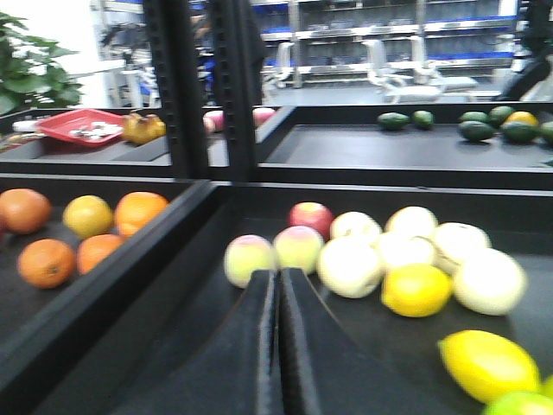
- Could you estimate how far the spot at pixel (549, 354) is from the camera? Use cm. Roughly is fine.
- 48 cm
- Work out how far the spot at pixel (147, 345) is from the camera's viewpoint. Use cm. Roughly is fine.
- 53 cm
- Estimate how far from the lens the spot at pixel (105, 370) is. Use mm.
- 472 mm
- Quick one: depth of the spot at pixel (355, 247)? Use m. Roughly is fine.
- 0.58 m
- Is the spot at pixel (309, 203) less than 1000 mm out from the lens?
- yes
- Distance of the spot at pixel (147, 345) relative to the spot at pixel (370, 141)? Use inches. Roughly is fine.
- 39 in
